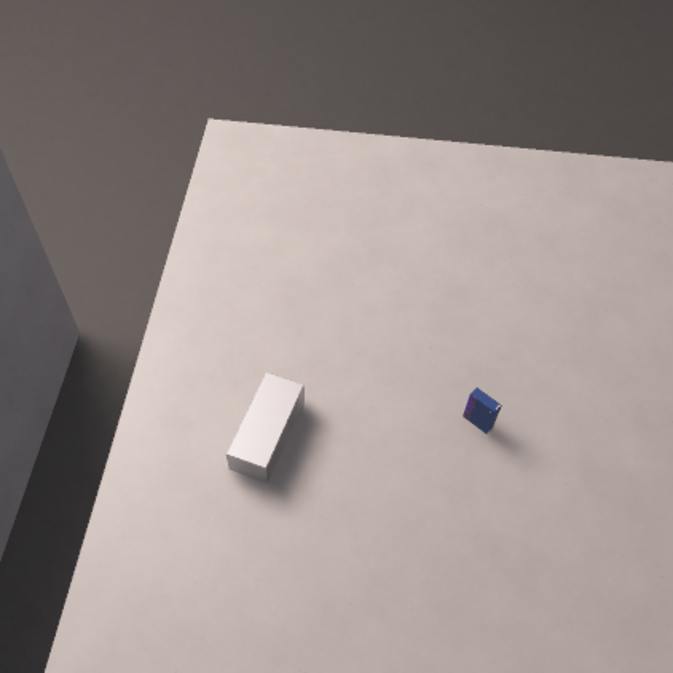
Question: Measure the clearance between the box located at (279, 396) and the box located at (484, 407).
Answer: ~17.5 centimetres.

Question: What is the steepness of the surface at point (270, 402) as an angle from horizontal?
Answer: ~0°.

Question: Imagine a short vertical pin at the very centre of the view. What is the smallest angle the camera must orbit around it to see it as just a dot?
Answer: ~34°.

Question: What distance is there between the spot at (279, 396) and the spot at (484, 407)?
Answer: ~21.4 centimetres.

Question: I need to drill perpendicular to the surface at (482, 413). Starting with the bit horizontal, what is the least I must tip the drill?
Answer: ~1°.

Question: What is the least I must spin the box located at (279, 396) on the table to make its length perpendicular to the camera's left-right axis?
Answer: ~18°.

